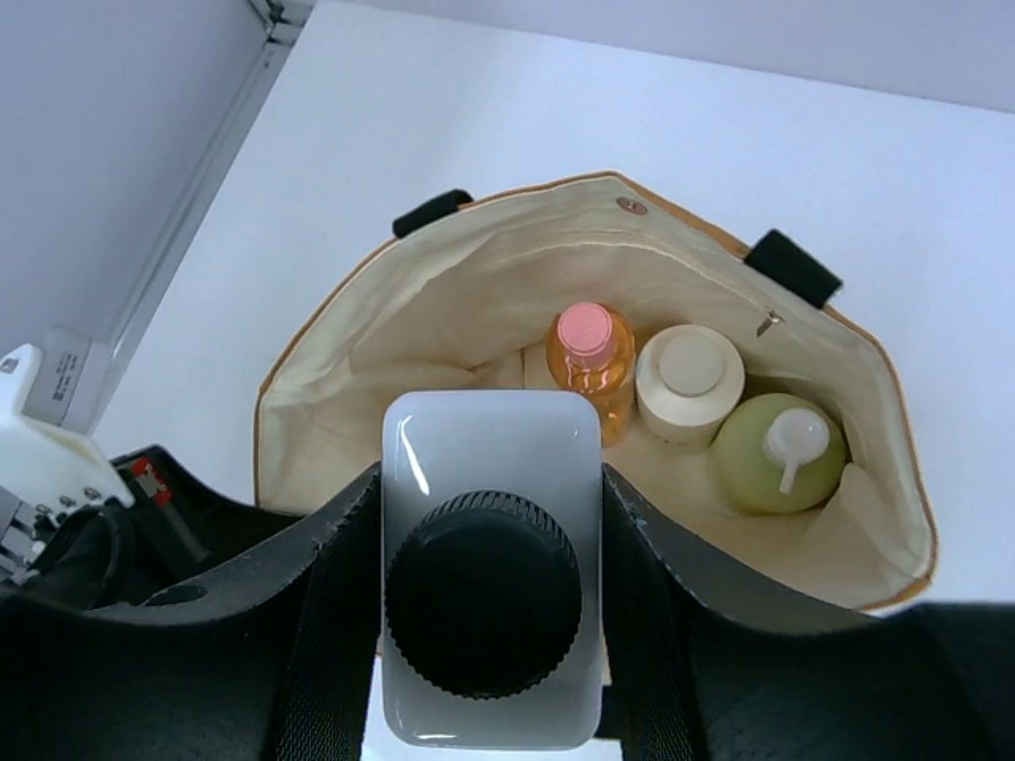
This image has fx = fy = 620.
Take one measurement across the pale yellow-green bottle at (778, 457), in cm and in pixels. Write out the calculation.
Physical size ≈ 7.5 cm
Endpoints: (778, 393), (778, 512)
Apparent size = 512 − 393 = 119 px
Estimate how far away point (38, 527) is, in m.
0.246
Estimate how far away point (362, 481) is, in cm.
12.8
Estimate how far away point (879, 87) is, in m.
0.553
